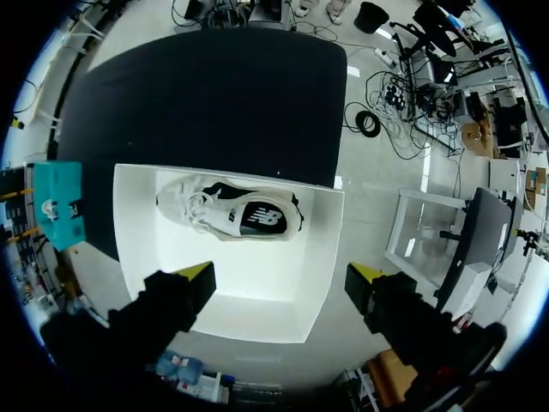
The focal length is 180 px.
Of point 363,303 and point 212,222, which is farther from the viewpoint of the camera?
point 212,222

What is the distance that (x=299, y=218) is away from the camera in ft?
0.97

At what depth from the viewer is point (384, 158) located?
1.15 metres

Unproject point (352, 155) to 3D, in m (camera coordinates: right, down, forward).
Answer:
(0.505, -0.317, 1.141)

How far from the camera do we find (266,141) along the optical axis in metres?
0.35

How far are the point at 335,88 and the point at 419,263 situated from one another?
5.587 ft

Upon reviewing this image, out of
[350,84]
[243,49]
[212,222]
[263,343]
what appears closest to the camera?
[212,222]

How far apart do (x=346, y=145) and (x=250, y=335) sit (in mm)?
1185

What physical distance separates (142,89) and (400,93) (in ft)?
5.34

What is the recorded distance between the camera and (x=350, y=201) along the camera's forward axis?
1192 millimetres

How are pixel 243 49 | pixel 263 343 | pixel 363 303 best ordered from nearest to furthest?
pixel 363 303, pixel 243 49, pixel 263 343

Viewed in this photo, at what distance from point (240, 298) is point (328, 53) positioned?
0.65 meters

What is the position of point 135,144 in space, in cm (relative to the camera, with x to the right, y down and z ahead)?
(-36.2, -14.6, 33.6)

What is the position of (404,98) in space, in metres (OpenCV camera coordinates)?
(1.047, -0.862, 1.041)

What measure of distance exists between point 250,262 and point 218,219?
0.519ft

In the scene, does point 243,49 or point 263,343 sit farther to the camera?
point 263,343

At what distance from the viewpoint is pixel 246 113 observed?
344 mm

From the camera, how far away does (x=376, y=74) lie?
1.03m

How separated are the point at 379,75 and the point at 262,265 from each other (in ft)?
5.22

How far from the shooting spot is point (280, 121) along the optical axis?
35.0 cm

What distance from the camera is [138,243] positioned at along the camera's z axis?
0.29 m

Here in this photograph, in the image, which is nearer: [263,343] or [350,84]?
[350,84]

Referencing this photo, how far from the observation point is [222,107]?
0.34 m
